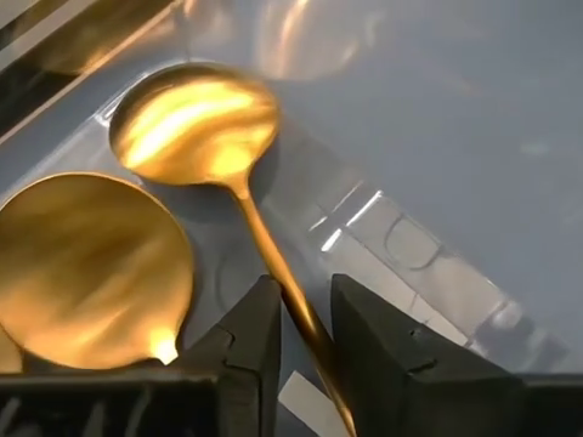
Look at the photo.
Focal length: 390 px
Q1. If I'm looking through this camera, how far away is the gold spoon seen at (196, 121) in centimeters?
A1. 10.6

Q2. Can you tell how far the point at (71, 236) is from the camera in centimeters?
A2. 9.0

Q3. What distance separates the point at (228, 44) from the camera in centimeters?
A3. 13.5

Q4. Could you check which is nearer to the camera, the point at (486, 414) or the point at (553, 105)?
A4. point at (486, 414)

